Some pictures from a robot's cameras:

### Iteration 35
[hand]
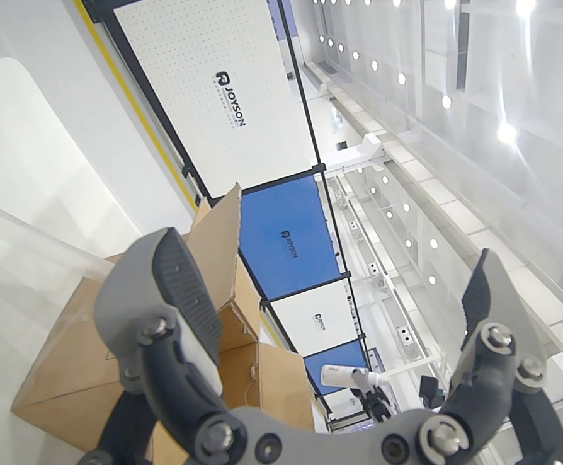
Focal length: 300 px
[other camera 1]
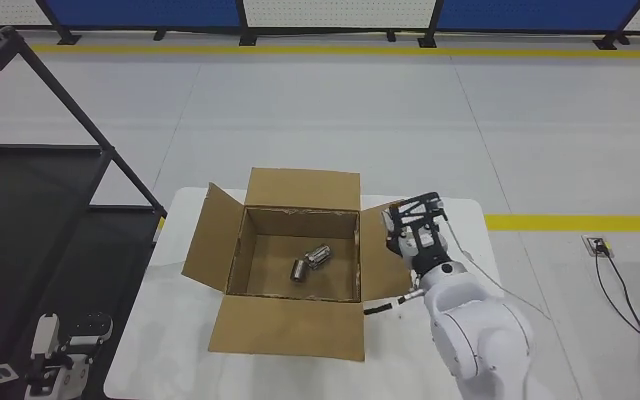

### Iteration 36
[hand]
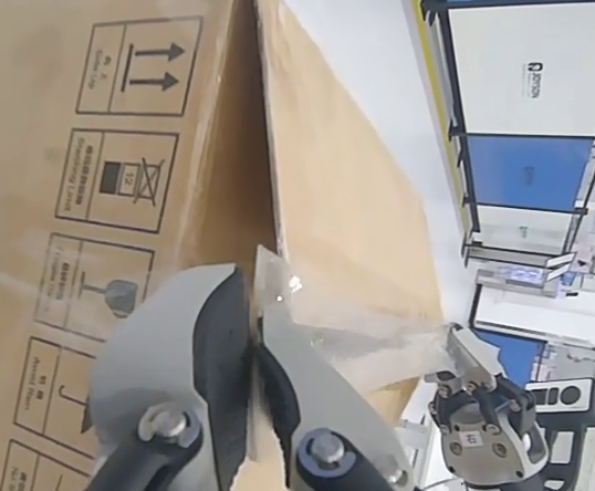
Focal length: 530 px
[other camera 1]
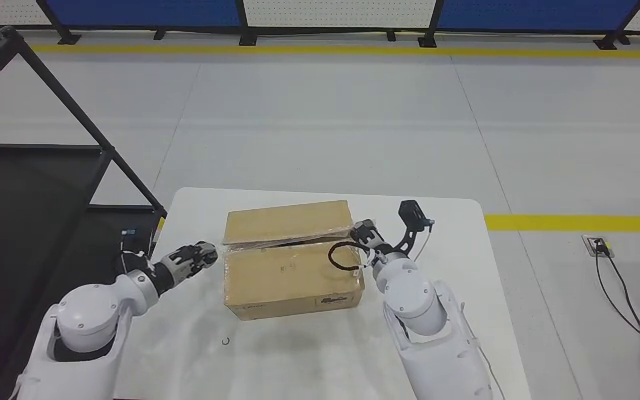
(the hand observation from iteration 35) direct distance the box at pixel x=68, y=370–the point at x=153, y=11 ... 7.6 ft
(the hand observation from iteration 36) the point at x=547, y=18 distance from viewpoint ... 10.1 ft
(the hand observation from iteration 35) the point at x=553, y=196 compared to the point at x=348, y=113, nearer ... The point at x=553, y=196
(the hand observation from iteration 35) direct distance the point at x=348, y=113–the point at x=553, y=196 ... 17.5 ft
